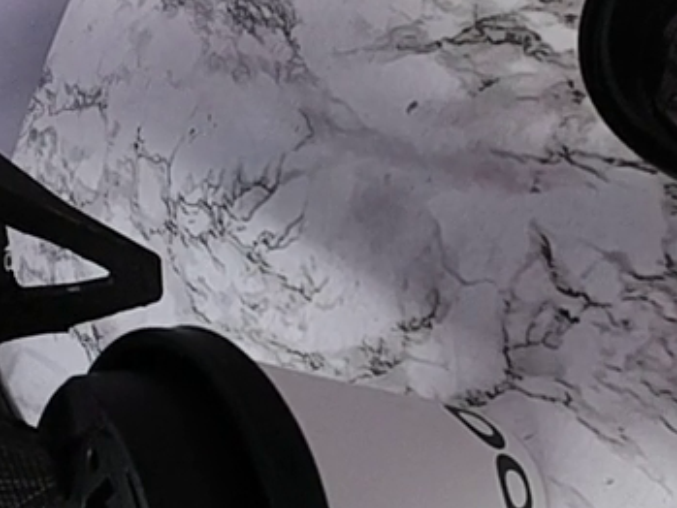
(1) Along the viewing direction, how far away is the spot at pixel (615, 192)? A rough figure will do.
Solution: Roughly 18 centimeters from the viewpoint.
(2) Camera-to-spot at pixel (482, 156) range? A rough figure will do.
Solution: The camera is 21 centimeters from the spot at pixel (482, 156).
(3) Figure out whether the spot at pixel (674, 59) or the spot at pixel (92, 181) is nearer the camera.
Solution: The spot at pixel (674, 59) is the nearer one.
